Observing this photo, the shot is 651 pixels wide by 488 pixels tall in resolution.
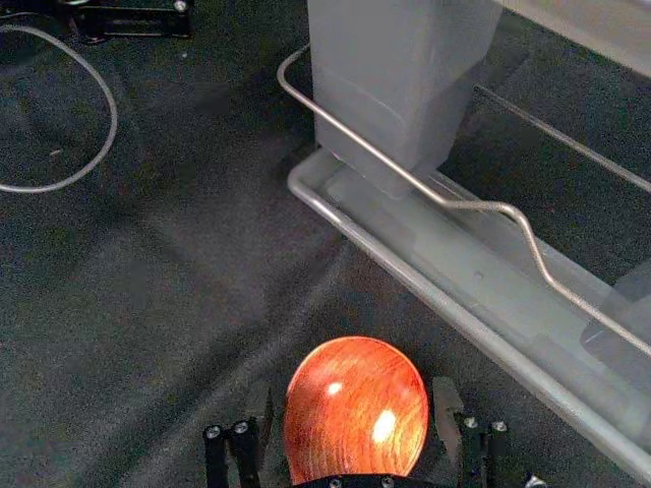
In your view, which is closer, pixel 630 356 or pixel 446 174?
pixel 630 356

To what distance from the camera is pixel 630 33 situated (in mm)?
76

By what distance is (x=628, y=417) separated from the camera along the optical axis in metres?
0.18

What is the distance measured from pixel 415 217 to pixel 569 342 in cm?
9.9

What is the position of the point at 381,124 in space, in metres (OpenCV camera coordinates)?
(0.023, -0.049, 0.164)

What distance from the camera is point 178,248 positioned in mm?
228

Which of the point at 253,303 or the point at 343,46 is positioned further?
the point at 253,303

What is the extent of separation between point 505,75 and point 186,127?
9.24 inches

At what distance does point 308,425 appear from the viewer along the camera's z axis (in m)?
0.17

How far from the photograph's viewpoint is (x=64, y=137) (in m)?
0.26

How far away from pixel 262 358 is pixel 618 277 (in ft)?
0.66

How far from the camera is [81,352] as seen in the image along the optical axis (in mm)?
202

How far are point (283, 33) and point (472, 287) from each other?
245 millimetres

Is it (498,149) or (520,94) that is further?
(520,94)

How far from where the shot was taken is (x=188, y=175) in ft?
0.83

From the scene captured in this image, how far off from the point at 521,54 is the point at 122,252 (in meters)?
0.32

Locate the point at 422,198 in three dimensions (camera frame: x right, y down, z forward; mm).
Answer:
(57, -27, 233)

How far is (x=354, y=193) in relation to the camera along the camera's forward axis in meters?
0.23

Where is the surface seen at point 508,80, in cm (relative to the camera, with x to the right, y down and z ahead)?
(13.6, -12.2, 29.5)

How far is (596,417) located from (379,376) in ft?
0.32

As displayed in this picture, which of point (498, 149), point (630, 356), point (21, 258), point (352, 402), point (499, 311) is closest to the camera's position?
point (630, 356)

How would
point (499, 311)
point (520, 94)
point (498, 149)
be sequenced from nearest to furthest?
point (499, 311), point (498, 149), point (520, 94)

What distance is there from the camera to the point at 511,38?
31.6 cm
